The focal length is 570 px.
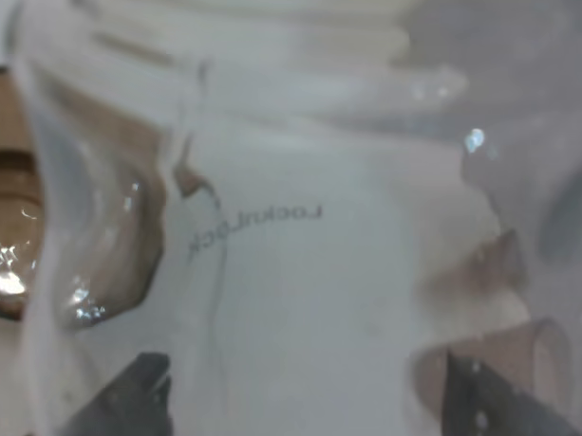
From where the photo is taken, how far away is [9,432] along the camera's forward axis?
228 mm

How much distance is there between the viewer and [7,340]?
232 mm

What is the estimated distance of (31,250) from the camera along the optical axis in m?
0.24

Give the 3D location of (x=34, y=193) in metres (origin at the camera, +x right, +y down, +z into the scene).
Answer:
(-0.109, -0.010, 0.244)

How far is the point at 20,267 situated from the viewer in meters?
0.23

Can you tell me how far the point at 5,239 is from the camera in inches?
9.22

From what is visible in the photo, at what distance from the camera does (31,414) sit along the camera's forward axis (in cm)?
23.0

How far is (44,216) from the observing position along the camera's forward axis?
0.798 feet

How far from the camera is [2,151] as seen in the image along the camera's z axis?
0.24 metres
